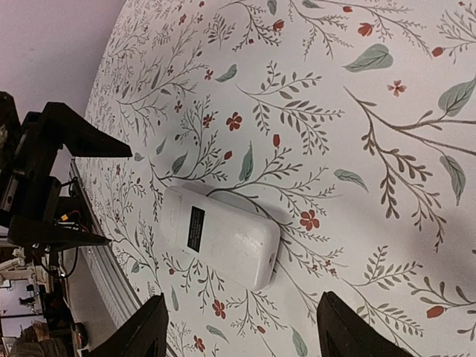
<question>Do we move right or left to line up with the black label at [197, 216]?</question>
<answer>That's left.</answer>
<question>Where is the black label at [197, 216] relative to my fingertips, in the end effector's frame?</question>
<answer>It's 36 mm to the left, 31 mm down and 115 mm forward in the gripper's frame.</answer>
